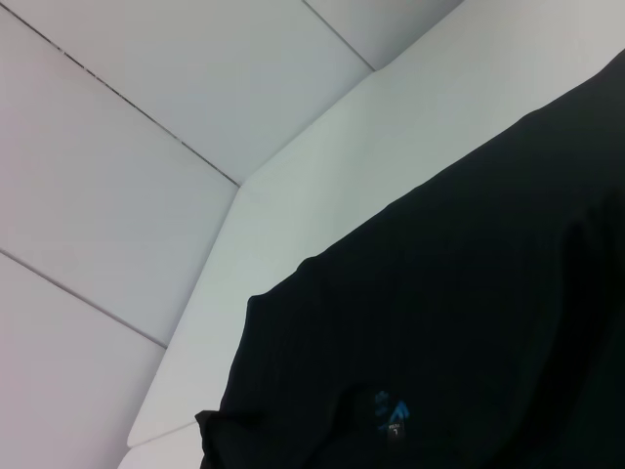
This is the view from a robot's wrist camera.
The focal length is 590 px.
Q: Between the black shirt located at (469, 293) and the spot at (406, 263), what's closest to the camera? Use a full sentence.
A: Of the black shirt located at (469, 293) and the spot at (406, 263), the one in front from the camera's view is the black shirt located at (469, 293).
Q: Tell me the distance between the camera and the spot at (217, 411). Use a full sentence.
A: Along the camera's viewing axis, the spot at (217, 411) is 66.7 cm out.
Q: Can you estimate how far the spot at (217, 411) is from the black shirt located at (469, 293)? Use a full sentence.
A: From the black shirt located at (469, 293) to the spot at (217, 411) it is 34.6 cm.
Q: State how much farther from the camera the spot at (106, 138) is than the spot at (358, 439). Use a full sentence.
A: The difference in camera distance, the spot at (106, 138) minus the spot at (358, 439), is 58.8 cm.
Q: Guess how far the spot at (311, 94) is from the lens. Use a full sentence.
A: The distance between the lens and the spot at (311, 94) is 102.9 cm.
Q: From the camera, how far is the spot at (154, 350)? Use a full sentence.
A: Seen from the camera, the spot at (154, 350) lies at a depth of 96.2 cm.
